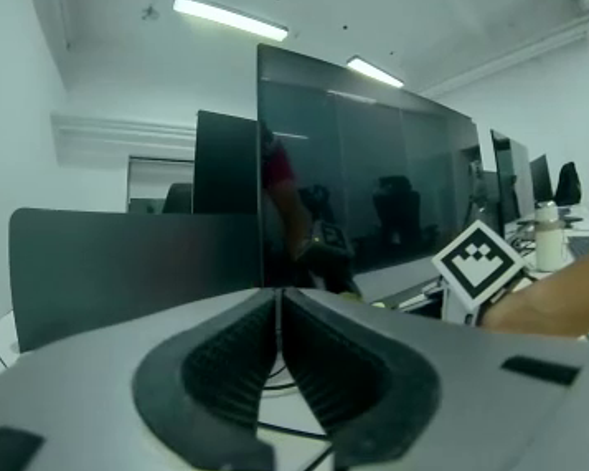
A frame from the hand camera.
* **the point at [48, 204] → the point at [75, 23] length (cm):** 229
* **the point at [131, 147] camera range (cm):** 271
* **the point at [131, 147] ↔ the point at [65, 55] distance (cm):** 159
